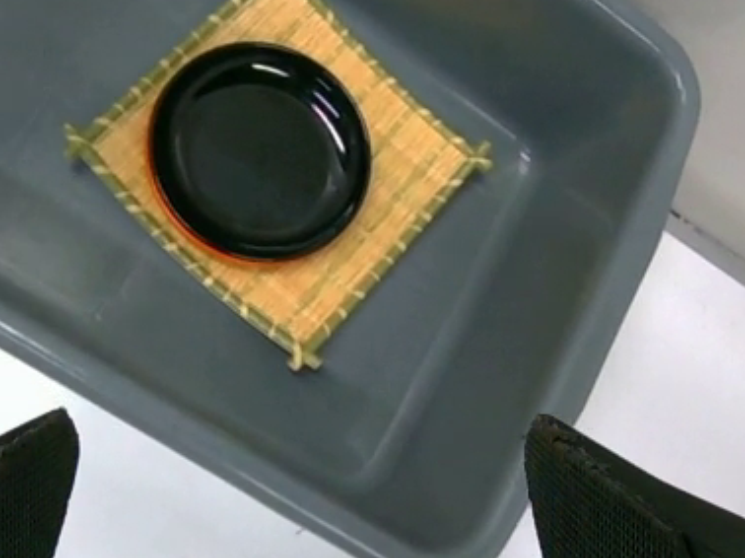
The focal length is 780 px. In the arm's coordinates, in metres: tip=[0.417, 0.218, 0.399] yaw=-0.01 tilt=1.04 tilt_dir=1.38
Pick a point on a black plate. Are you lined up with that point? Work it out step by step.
Black plate: pixel (261, 156)
Going straight down, the gripper lands at: (180, 434)
Error right in the image ~ 0.059 m
Error up in the image ~ 0.189 m
Image right, in the arm's axes = (cos(yaw), sin(yaw)) = (cos(-0.01), sin(-0.01)) = (1.000, -0.010)
Image up, in the arm's axes = (-sin(yaw), cos(yaw)) = (0.010, 1.000)
Move = error right * image right + error up * image up = 0.059 * (1.000, -0.010) + 0.189 * (0.010, 1.000) = (0.061, 0.188) m
Goal = tip + move = (0.417, 0.218) + (0.061, 0.188) = (0.478, 0.406) m
Distance to move = sqrt(0.061**2 + 0.188**2) = 0.198 m
Lined up (within 0.02 m)? 0.198 >= 0.02, so no
